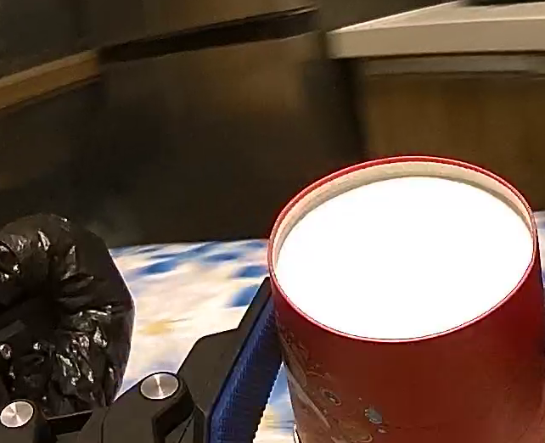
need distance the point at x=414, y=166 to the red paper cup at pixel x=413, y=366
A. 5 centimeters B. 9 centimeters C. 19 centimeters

A

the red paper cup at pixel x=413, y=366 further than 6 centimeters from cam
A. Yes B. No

A

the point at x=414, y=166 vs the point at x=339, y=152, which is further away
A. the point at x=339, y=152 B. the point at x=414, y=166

A

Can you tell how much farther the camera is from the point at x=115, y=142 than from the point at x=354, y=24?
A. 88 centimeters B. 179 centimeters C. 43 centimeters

C

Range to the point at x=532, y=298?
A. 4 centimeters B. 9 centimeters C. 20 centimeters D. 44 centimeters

B

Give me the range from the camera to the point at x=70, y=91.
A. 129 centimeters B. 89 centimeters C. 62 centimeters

A

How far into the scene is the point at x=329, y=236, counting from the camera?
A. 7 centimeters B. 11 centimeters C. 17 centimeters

B

